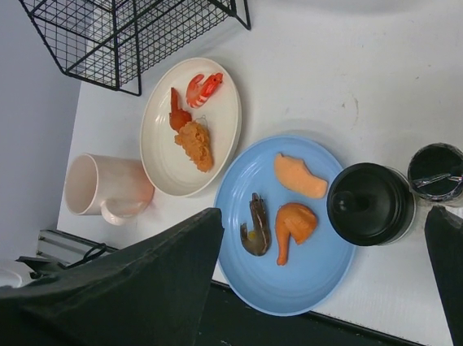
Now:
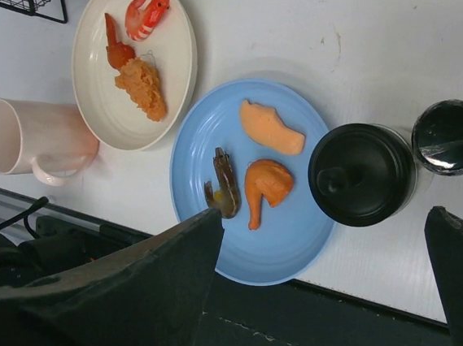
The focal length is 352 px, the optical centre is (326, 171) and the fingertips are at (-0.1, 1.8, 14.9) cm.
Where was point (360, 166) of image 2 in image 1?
[367, 195]
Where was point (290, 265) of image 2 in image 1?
[310, 298]
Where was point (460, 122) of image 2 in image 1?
[443, 159]
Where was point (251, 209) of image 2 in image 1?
[280, 246]
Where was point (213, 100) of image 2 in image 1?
[253, 152]
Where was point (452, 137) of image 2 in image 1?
[438, 171]
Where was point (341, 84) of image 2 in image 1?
[358, 139]
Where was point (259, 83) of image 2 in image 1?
[291, 138]
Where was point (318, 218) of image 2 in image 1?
[337, 254]
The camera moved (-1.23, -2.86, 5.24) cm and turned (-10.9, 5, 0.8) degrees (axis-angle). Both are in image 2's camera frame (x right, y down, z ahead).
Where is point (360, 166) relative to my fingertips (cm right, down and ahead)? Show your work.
Same point in image 1: (367, 195)
Lens distortion: small
Corrected for the turn = (367, 195) rotated by (10.9, -5, -0.8) degrees = (336, 127)
Parallax in y = 127 - 166 = -39 px
Pixels from centre = 127 - 171 = -44 px
Depth = (focal length * move down - pixels from centre * move ahead) / parallax = (352 * (-2.86) - (-44) * 5.24) / (-39) = (-1006.72 - (-230.56)) / (-39) = -776.16 / (-39) = 19.9 cm
Right of the camera = (x - centre x) * depth / focal length = (360 - 326) * 19.9 / 352 = 1.9 cm
Down from the camera = (y - centre y) * depth / focal length = (166 - 171) * 19.9 / 352 = -0.3 cm
Offset = (right, down, depth) - fingertips = (1.9, -0.3, 19.9) - (-0.1, 1.8, 14.9) = (2.0, -2.1, 5.0) cm
Would closing now pinch that exact spot? no
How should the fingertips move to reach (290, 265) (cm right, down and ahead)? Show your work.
Same point in image 1: (310, 298)
Lens distortion: small
Corrected for the turn = (310, 298) rotated by (10.9, -5, -0.8) degrees = (282, 227)
Parallax in y = 227 - 265 = -38 px
Pixels from centre = 227 - 171 = 56 px
Depth = (focal length * move down - pixels from centre * move ahead) / parallax = (352 * (-2.86) - 56 * 5.24) / (-38) = (-1006.72 - 293.44) / (-38) = -1300.16 / (-38) = 34.2 cm
Right of the camera = (x - centre x) * depth / focal length = (290 - 326) * 34.2 / 352 = -3.5 cm
Down from the camera = (y - centre y) * depth / focal length = (265 - 171) * 34.2 / 352 = 9.1 cm
Offset = (right, down, depth) - fingertips = (-3.5, 9.1, 34.2) - (-0.1, 1.8, 14.9) = (-3.4, 7.3, 19.3) cm
Would closing now pinch that exact spot? no
